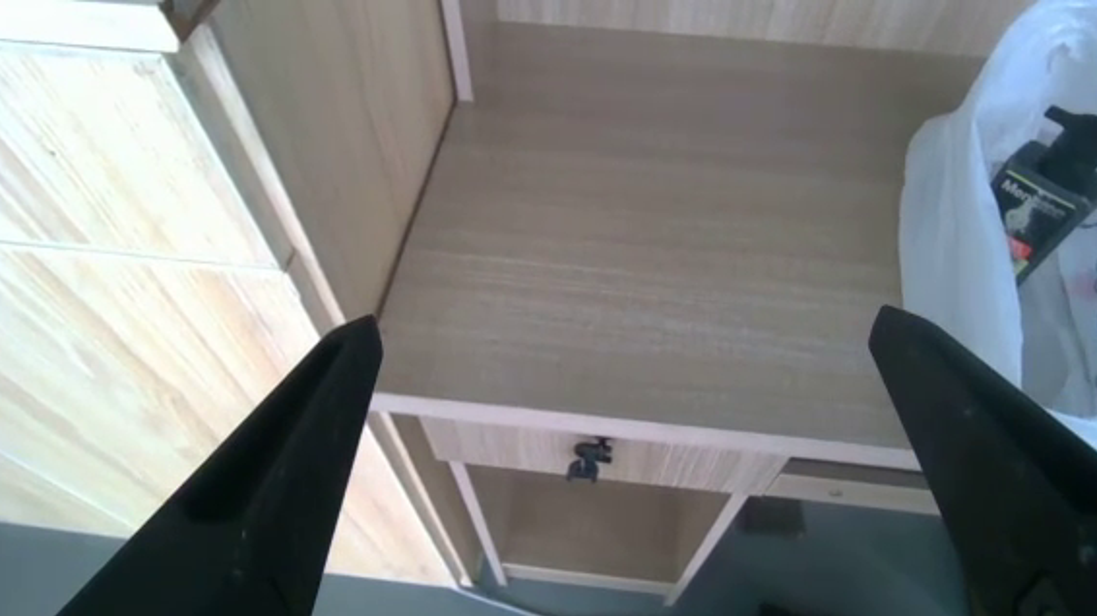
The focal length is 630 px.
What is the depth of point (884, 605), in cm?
103.3
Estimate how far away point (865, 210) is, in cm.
53.6
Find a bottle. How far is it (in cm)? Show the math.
Pixel: (1049, 183)
Opposite edges: (1010, 157), (1084, 220)
Size in pixels = √((1084 − 1010)² + (220 − 157)²) = 97 px
Actual size ≈ 6.3 cm
Distance from the camera = focal length × actual size / size in pixels = 630 × 6.3 / 97 = 40.9 cm
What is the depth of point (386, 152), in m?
0.459
